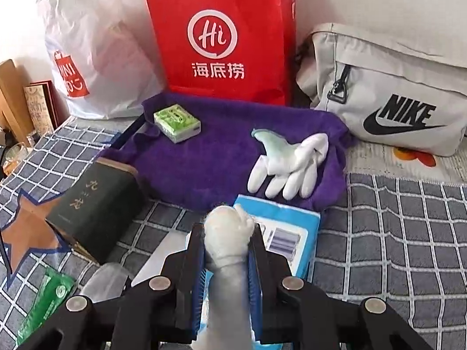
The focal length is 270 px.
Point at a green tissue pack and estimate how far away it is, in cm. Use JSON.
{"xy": [176, 121], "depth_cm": 44.4}
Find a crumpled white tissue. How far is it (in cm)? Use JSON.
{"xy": [227, 259], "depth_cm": 10.1}
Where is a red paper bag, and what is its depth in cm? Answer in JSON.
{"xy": [220, 40], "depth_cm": 40.1}
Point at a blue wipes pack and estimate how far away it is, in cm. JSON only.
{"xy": [282, 229], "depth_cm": 24.6}
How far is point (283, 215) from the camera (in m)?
0.256
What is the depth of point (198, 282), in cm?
7.7
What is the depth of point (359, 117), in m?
0.383
